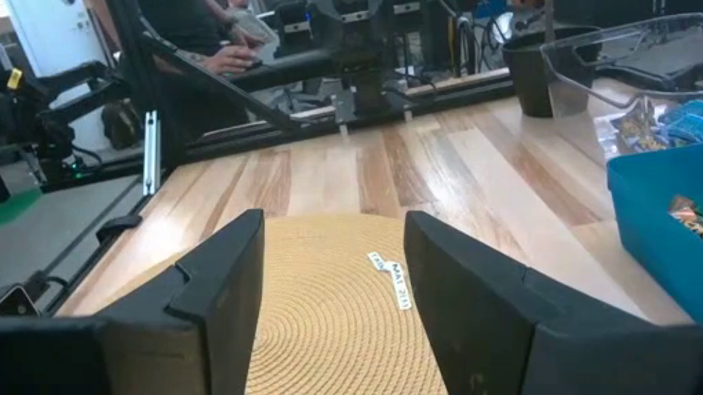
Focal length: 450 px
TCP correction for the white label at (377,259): right: 6.2 centimetres / down: 17.9 centimetres
